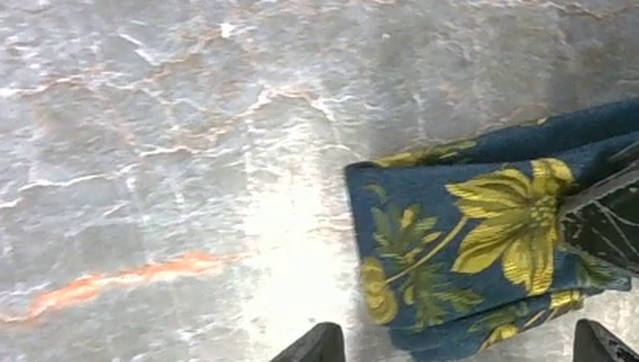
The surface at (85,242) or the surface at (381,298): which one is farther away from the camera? the surface at (85,242)
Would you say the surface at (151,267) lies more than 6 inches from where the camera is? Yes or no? yes
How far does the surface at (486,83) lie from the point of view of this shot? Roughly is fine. 7 inches
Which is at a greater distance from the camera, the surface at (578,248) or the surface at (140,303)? the surface at (140,303)
